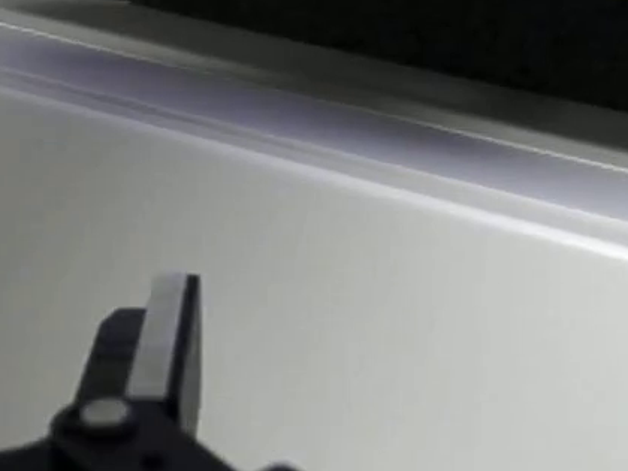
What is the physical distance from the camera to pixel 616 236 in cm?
36.5

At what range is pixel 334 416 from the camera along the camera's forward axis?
0.389m

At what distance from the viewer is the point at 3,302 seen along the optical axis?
1.375 ft

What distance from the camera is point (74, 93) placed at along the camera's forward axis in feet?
1.339

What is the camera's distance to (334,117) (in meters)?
0.528

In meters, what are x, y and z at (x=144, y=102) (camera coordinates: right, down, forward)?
(-0.072, -0.056, 0.427)

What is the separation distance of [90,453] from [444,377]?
0.275 meters

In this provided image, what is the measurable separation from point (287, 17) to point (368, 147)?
87.5 cm

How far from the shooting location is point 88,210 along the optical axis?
1.314ft

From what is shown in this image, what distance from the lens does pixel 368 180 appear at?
1.229 feet

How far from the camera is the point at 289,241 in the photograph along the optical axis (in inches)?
14.99

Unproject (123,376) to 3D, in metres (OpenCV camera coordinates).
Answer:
(-0.025, 0.018, 0.131)

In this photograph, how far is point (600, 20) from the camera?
1198mm

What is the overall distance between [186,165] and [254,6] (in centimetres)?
94.3

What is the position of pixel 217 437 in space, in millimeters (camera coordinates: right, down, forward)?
(-39, 80, 403)

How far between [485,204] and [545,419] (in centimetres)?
7.9

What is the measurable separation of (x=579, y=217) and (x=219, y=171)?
133mm
